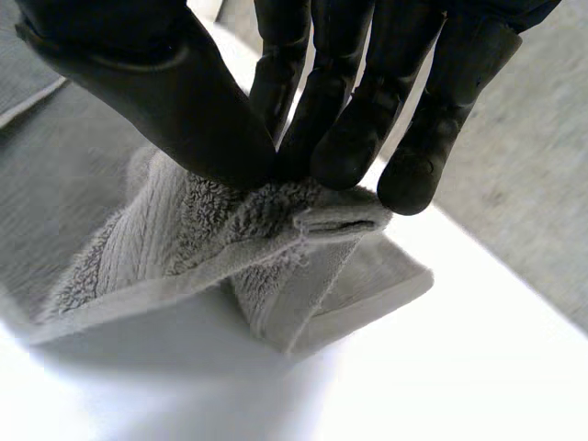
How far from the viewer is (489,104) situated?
561mm

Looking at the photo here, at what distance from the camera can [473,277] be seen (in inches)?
19.08

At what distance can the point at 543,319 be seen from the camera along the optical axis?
0.488 m

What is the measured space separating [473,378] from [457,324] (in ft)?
0.207

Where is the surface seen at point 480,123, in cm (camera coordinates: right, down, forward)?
(30.2, -14.9, 57.1)

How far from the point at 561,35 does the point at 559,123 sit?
0.391 ft

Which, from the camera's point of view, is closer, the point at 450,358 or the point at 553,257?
the point at 450,358

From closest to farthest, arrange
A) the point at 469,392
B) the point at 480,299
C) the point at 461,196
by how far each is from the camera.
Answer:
the point at 469,392 < the point at 480,299 < the point at 461,196

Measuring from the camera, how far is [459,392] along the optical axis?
31.7 cm

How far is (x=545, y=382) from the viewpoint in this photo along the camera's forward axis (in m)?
0.387

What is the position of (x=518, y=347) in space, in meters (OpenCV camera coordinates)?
(0.261, 0.149, 0.411)

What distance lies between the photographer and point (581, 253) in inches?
20.00

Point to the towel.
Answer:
[183, 239]

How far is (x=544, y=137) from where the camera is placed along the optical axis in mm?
520

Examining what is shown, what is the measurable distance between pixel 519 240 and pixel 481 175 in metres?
0.116

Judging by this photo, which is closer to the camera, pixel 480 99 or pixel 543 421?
pixel 543 421

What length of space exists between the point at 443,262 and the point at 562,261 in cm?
20.0

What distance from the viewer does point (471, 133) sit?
581 millimetres
